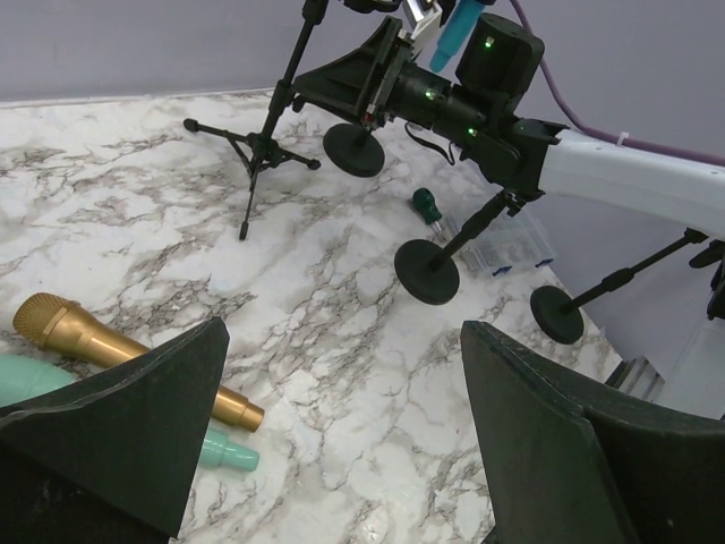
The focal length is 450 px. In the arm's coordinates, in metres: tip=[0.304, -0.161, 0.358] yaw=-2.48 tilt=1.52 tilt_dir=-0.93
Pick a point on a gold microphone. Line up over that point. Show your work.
Gold microphone: pixel (53, 322)
Where the gripper would land: (196, 502)
Gap right in the image ~ -0.152 m
Gap up in the image ~ 0.120 m
Image right, in the arm's axes = (cos(yaw), sin(yaw)) = (cos(-2.48), sin(-2.48)) = (-0.789, -0.614)
Image up, in the arm's axes = (-sin(yaw), cos(yaw)) = (0.614, -0.789)
Move = gap right * image right + gap up * image up = -0.152 * (-0.789, -0.614) + 0.120 * (0.614, -0.789) = (0.194, -0.001) m
Target = tip + move = (0.304, -0.161) + (0.194, -0.001) = (0.498, -0.162) m
Distance to move = sqrt(0.194**2 + (-0.001)**2) = 0.194 m
Already lined up (within 0.02 m)? 0.194 >= 0.02, so no
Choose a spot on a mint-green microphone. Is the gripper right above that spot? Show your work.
Mint-green microphone: pixel (26, 379)
Where the gripper would land: (196, 502)
Gap right in the image ~ -0.154 m
Gap up in the image ~ 0.071 m
Image right, in the arm's axes = (cos(yaw), sin(yaw)) = (cos(-2.48), sin(-2.48)) = (-0.789, -0.614)
Image up, in the arm's axes = (-sin(yaw), cos(yaw)) = (0.614, -0.789)
Move = gap right * image right + gap up * image up = -0.154 * (-0.789, -0.614) + 0.071 * (0.614, -0.789) = (0.165, 0.039) m
Target = tip + move = (0.304, -0.161) + (0.165, 0.039) = (0.469, -0.122) m
Distance to move = sqrt(0.165**2 + 0.039**2) = 0.170 m
Lined up (within 0.02 m)? 0.170 >= 0.02, so no
